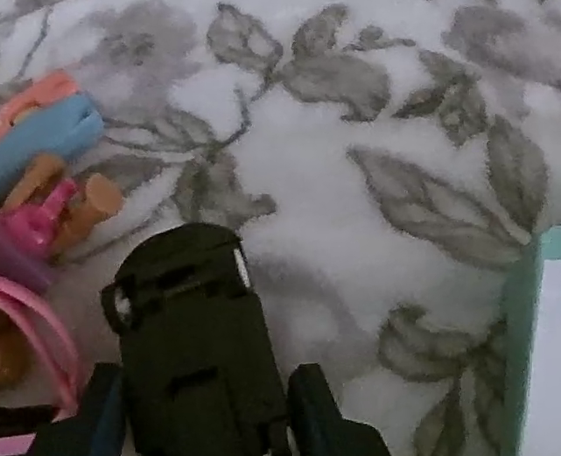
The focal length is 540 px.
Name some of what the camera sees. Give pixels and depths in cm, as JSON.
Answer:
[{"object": "black toy car", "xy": [200, 389], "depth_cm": 10.6}]

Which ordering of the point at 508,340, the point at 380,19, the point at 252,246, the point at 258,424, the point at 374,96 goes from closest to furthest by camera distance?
the point at 258,424 → the point at 508,340 → the point at 252,246 → the point at 374,96 → the point at 380,19

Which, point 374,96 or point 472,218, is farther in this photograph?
point 374,96

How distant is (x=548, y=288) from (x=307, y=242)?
68 millimetres

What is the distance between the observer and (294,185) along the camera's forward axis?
160 mm

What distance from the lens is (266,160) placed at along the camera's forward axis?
166 millimetres

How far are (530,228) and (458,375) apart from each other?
0.048m

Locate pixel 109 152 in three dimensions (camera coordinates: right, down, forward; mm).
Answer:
(-57, -26, 174)

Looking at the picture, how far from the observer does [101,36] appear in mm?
208

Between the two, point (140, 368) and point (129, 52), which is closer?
point (140, 368)

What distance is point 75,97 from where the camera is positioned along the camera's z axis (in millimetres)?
158

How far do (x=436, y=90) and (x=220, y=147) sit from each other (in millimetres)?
74

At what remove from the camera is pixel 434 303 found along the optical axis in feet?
0.454

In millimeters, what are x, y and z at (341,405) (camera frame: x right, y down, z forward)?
(16, 44, 128)

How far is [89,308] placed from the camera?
14.8 centimetres

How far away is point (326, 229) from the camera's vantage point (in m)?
0.152

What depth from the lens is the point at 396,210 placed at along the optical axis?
0.499ft

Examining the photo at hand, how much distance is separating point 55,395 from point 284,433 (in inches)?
2.79
